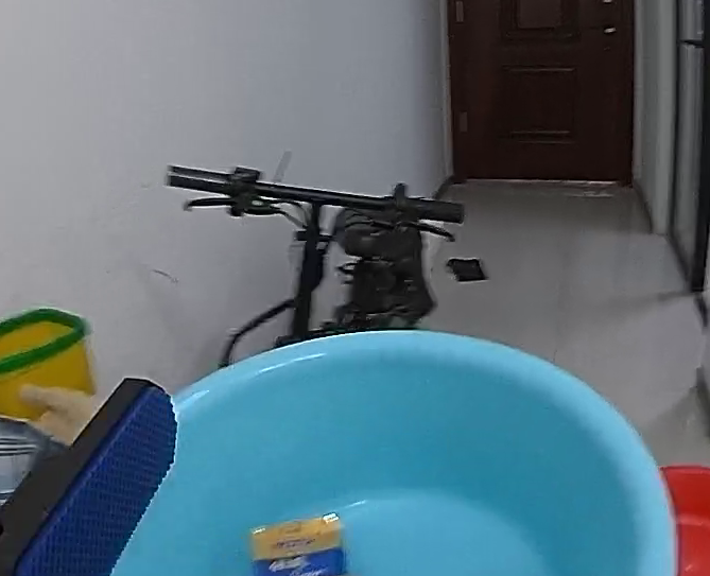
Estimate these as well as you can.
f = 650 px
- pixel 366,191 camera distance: 264 cm
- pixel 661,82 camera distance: 288 cm
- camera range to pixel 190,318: 149 cm
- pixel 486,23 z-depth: 380 cm
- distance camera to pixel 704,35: 206 cm
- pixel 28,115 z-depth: 95 cm
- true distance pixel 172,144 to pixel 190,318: 40 cm
